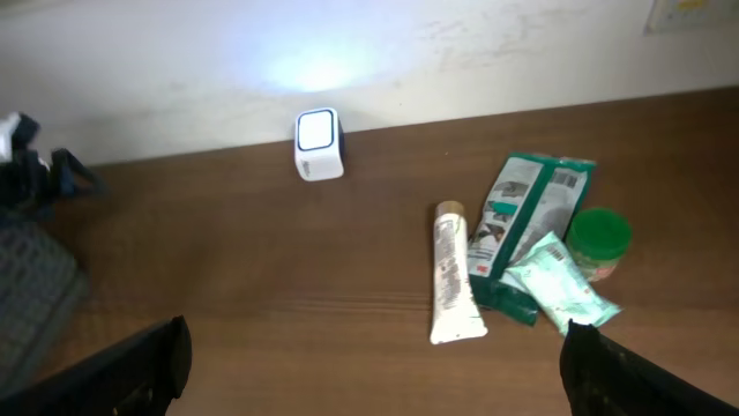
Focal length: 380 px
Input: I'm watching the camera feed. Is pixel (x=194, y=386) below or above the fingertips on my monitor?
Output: below
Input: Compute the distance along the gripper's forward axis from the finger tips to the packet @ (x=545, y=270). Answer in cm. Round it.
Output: 33
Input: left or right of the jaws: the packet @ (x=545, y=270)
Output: right
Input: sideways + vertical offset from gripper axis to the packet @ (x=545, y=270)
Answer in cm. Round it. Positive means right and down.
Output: (23, 20)
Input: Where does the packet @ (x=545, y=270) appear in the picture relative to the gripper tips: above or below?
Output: above
